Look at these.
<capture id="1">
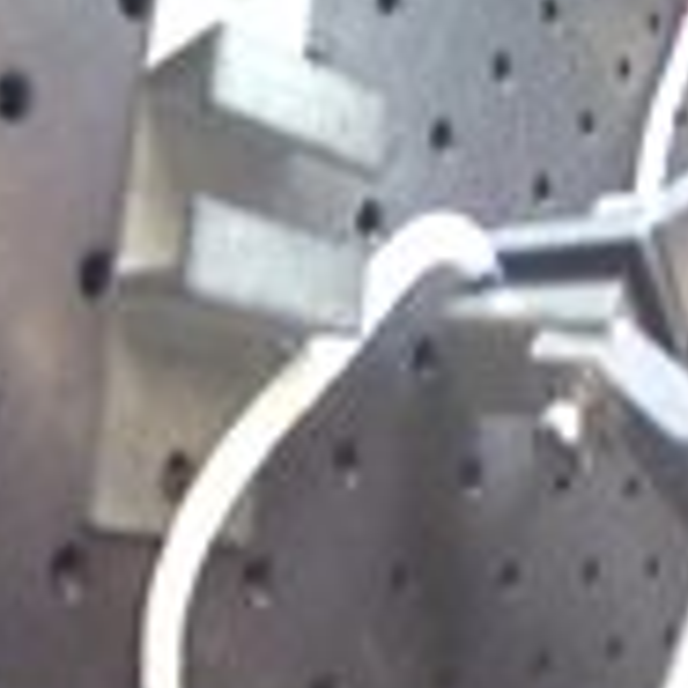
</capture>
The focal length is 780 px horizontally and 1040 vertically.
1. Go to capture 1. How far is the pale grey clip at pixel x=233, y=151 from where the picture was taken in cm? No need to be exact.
13 centimetres
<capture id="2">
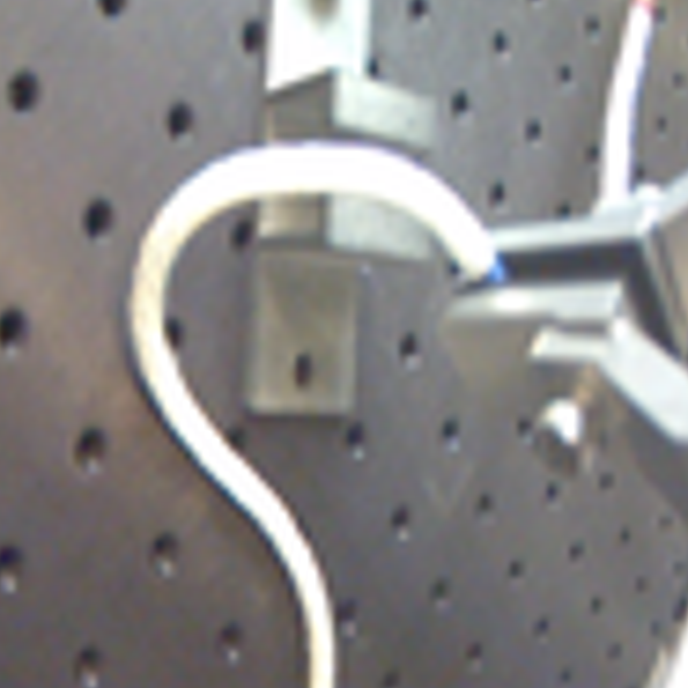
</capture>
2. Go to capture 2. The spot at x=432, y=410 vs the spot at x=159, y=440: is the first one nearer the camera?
no
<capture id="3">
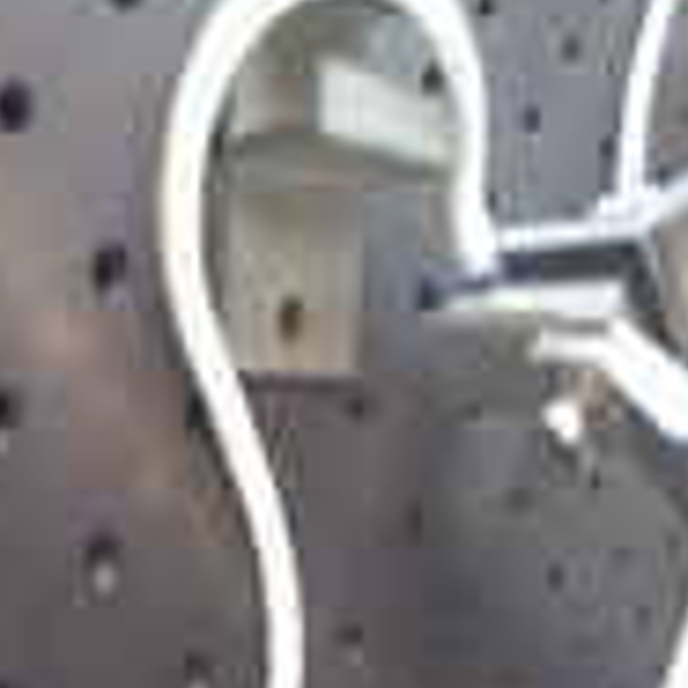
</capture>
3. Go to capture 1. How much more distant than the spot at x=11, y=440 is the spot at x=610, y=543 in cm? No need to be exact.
9 centimetres
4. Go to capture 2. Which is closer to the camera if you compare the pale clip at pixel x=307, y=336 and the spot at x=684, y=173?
the pale clip at pixel x=307, y=336
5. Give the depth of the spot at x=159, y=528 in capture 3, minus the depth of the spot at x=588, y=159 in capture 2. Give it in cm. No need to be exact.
-13 centimetres
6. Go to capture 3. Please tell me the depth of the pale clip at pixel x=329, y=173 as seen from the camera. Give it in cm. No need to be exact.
13 centimetres
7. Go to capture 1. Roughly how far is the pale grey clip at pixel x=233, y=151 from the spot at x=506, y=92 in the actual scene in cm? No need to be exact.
7 centimetres
